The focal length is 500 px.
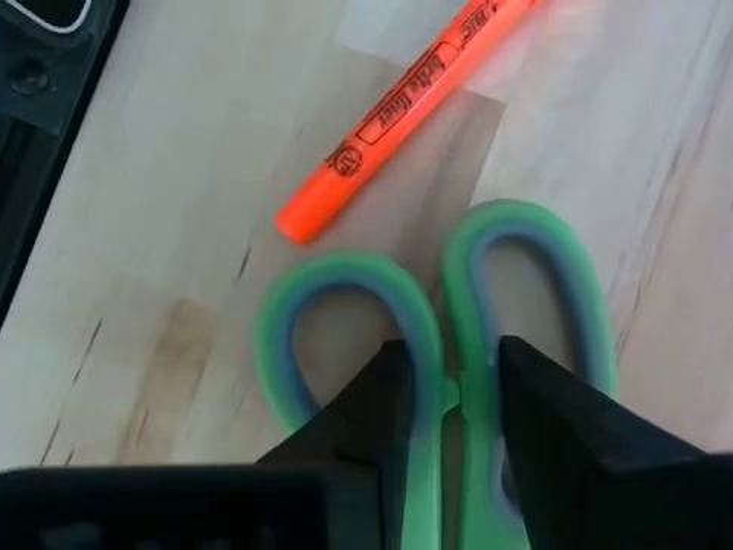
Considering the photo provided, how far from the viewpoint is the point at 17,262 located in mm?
114

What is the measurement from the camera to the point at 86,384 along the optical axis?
0.11 m

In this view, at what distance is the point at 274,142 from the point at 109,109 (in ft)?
0.12

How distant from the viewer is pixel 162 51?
11.0cm

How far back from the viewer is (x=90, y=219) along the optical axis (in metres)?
0.11

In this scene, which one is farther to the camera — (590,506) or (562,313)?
(562,313)

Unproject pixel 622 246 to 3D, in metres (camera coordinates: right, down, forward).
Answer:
(0.053, -0.006, 0.098)

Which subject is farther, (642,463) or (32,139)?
(32,139)

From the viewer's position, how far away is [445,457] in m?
0.10

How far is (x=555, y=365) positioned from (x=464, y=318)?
1.9 centimetres

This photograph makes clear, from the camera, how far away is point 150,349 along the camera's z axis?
0.11 m

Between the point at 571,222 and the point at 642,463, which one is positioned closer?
the point at 642,463

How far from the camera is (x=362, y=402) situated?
2.91 inches

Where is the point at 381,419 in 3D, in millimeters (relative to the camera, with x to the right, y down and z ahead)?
(2, 20, 70)

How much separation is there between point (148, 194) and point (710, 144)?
0.389ft

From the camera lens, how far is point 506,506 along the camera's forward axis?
0.320ft

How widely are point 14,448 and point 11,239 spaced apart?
0.05 m
